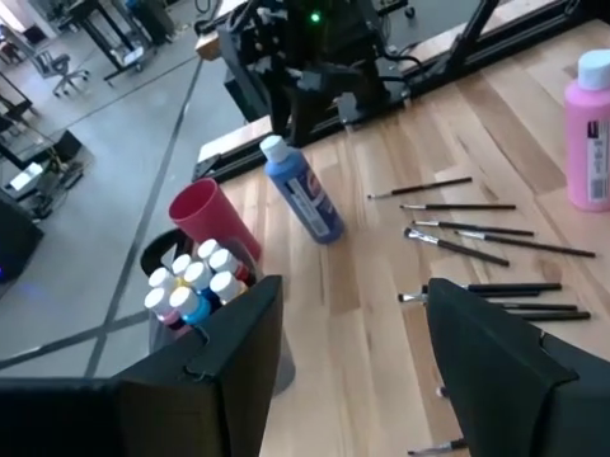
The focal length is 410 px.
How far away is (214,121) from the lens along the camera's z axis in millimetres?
3397

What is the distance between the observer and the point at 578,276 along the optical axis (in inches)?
14.96

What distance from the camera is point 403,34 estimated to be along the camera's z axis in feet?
9.26

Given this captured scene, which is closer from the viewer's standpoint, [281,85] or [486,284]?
[486,284]

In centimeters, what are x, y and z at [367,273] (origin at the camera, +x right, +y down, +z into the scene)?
(7.7, 5.5, 50.0)

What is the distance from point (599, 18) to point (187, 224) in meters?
0.69

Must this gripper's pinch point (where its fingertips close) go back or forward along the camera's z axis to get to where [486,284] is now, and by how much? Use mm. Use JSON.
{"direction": "forward", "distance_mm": 305}

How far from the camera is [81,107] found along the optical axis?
538.2 centimetres

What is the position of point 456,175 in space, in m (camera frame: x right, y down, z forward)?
(0.201, -0.070, 0.539)

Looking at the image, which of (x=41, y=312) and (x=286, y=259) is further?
(x=41, y=312)

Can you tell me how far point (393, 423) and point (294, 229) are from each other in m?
0.32

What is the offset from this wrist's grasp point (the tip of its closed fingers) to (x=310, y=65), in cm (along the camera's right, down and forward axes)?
(-0.8, -18.1, 29.7)

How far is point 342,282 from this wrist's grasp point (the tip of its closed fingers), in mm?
406

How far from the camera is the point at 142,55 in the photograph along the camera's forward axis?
18.655ft

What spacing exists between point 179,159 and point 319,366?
2994 millimetres

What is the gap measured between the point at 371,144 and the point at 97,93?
5.93 m

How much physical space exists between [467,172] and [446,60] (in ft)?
0.81

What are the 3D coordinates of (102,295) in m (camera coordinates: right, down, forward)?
(-1.177, 0.388, 2.417)

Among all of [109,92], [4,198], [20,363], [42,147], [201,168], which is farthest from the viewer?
[109,92]

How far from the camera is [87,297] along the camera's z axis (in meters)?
2.48

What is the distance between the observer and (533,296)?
387 mm

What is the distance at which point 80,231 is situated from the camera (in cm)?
315.6

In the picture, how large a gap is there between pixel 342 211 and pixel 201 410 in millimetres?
552

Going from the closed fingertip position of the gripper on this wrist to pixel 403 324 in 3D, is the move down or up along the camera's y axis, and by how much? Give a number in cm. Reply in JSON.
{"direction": "down", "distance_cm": 8.2}

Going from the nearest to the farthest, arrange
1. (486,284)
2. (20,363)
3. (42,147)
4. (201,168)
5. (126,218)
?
(486,284) < (201,168) < (20,363) < (126,218) < (42,147)

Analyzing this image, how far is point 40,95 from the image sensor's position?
5452mm

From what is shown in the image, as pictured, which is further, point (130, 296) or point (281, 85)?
point (130, 296)
